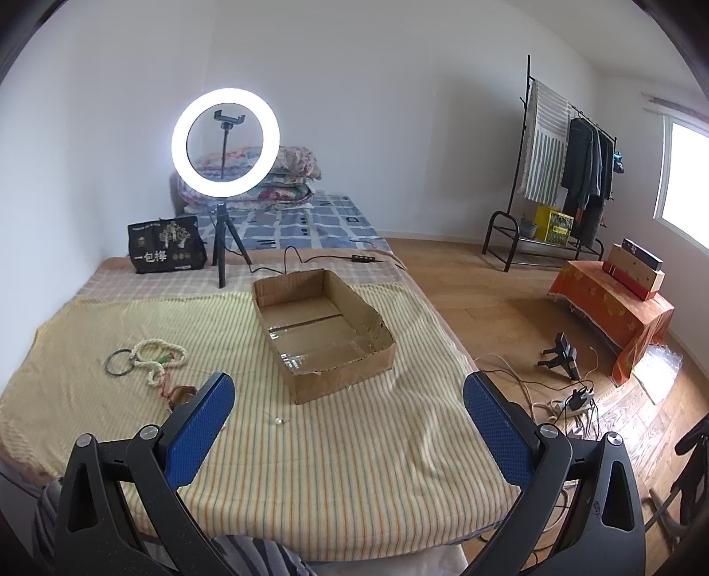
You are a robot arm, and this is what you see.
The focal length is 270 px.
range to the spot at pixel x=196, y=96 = 44.7 inches
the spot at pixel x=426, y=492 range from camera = 9.7 inches
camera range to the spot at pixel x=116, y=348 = 14.6 inches
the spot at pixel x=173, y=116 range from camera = 37.3 inches
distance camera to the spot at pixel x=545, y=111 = 48.4 inches
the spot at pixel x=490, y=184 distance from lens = 74.8 inches
